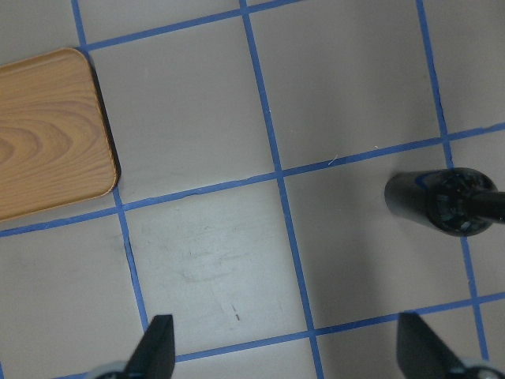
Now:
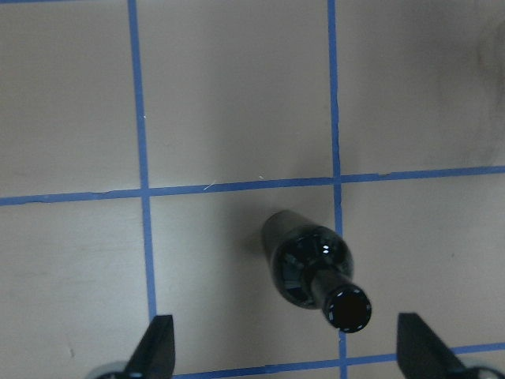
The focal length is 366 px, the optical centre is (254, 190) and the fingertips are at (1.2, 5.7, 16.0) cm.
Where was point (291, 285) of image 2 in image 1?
[447, 217]
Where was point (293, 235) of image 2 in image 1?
[437, 180]
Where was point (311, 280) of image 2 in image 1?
[472, 206]
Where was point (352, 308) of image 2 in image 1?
out of view
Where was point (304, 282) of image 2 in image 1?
[466, 211]
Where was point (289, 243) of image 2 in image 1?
[438, 186]
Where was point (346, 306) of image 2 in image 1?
out of view
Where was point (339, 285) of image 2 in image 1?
out of view
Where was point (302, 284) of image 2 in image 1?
[465, 213]
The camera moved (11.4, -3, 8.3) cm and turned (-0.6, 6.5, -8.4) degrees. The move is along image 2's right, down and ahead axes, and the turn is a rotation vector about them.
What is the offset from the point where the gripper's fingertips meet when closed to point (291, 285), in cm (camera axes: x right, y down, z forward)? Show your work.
In image 1: (447, 217)
Lens distortion: small
Corrected for the turn = (447, 217) rotated by (0.6, -6.5, 8.4) degrees = (391, 235)
Parallax in x = 391 − 291 = 100 px
Pixels from centre = 391 − 254 = 137 px
Depth = (focal length × move right − pixels from centre × move ahead) ÷ parallax = (366 × 11.4 − 137 × 8.3) ÷ 100 = (4172.4 − 1137.1) ÷ 100 = 3035.3 ÷ 100 = 30.4 cm
Right of the camera = (x − centre x) × depth ÷ focal length = (291 − 254) × 30.4 ÷ 366 = 3.1 cm
Down from the camera = (y − centre y) × depth ÷ focal length = (285 − 190) × 30.4 ÷ 366 = 7.9 cm
Offset = (right, down, depth) − fingertips = (3.1, 7.9, 30.4) − (1.2, 5.7, 16.0) = (1.9, 2.2, 14.4) cm
If I closed now, would that point be between the fingertips? no
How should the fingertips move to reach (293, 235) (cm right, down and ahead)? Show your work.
In image 1: (437, 180)
Lens distortion: small
Corrected for the turn = (437, 180) rotated by (0.6, -6.5, 8.4) degrees = (388, 199)
Parallax in x = 388 − 293 = 95 px
Pixels from centre = 388 − 254 = 134 px
Depth = (focal length × move right − pixels from centre × move ahead) ÷ parallax = (366 × 11.4 − 134 × 8.3) ÷ 95 = (4172.4 − 1112.2) ÷ 95 = 3060.2 ÷ 95 = 32.2 cm
Right of the camera = (x − centre x) × depth ÷ focal length = (293 − 254) × 32.2 ÷ 366 = 3.4 cm
Down from the camera = (y − centre y) × depth ÷ focal length = (235 − 190) × 32.2 ÷ 366 = 4.0 cm
Offset = (right, down, depth) − fingertips = (3.4, 4.0, 32.2) − (1.2, 5.7, 16.0) = (2.2, -1.7, 16.2) cm
If I closed now, would that point be between the fingertips? no
